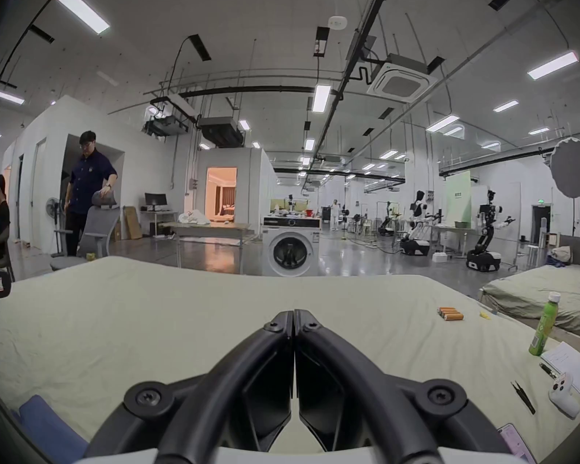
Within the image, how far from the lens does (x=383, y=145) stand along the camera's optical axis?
26.218 ft

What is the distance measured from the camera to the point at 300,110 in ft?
24.262

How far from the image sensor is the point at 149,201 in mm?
4934

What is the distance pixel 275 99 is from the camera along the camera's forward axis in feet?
22.075

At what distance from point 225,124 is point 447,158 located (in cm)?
1014.2

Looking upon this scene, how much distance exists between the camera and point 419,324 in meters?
0.531

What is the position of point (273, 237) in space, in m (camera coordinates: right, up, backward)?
(-0.170, -0.057, -2.075)

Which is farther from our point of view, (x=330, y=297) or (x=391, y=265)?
(x=391, y=265)

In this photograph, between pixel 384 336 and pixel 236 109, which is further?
pixel 236 109

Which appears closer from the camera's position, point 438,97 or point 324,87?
point 324,87

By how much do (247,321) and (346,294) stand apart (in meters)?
0.436

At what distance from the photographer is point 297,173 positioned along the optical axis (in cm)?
800.3

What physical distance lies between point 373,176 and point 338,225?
2.446 m

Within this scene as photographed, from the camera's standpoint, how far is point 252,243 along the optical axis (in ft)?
18.026

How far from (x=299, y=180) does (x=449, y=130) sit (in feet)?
22.796

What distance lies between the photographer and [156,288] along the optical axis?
72.7 cm

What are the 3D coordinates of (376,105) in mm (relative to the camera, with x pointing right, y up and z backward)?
(3200, 4738, -6341)

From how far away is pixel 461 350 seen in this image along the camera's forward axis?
360 millimetres

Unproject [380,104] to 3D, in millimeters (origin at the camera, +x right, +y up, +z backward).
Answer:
(3349, 4729, -6260)

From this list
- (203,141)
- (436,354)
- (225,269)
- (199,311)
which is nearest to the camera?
(436,354)

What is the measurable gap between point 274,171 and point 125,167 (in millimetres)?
5594

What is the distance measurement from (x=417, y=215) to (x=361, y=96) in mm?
4742

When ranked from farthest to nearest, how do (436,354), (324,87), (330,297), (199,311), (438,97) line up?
(438,97) → (324,87) → (330,297) → (199,311) → (436,354)
